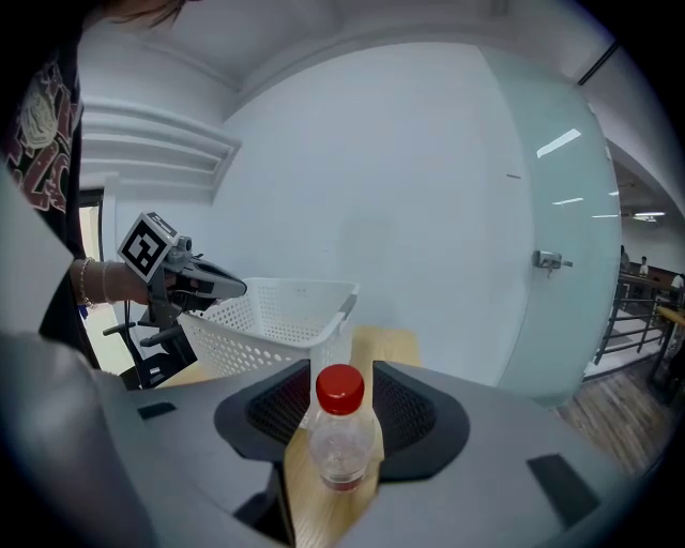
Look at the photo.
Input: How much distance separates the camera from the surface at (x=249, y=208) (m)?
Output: Approximately 1.101 m.
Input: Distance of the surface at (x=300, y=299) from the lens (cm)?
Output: Approximately 44.8 cm.
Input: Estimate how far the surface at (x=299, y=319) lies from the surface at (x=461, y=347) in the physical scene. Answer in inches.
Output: Approximately 35.1 in.
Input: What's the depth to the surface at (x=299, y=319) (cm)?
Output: Approximately 46.4 cm.
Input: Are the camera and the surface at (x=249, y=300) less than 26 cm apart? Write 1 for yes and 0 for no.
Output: 0
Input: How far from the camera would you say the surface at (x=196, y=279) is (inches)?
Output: Approximately 7.3 in.
